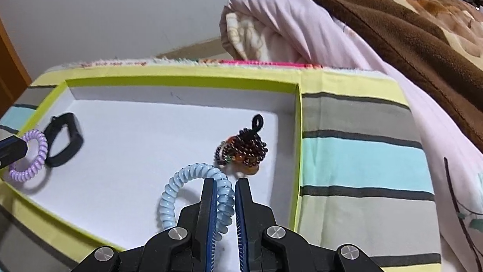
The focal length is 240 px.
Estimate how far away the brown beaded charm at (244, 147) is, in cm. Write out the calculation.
True size ~ 2.6 cm
Edge pixels: (235, 135), (258, 164)
Size in the image = sqrt((258 - 235)**2 + (164 - 135)**2) = 37 px
Distance from the camera = focal length * true size / size in the image = 240 * 2.6 / 37 = 16.9 cm
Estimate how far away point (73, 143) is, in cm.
19.8
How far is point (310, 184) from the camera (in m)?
0.160
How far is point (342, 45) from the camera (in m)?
0.322
